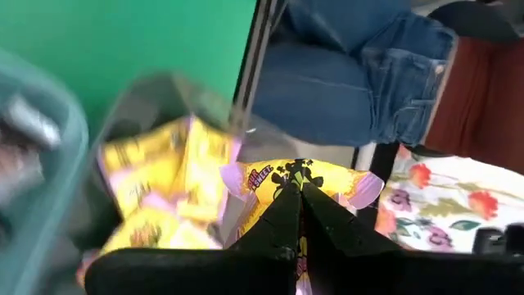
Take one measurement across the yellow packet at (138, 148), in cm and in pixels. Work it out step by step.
Real span ≈ 6.4 cm
Opposite edges: (99, 160), (187, 134)
Span in the image = sqrt((187 - 99)^2 + (160 - 134)^2) = 92 px
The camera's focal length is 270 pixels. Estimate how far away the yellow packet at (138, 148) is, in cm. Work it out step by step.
Distance from the camera = focal length * real span / span in the image = 270 * 6.4 / 92 = 18.8 cm
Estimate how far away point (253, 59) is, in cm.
27.4
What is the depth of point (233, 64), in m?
0.258
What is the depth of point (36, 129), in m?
0.157
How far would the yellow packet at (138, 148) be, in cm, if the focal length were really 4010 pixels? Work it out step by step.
Distance from the camera = focal length * real span / span in the image = 4010 * 6.4 / 92 = 279.0 cm
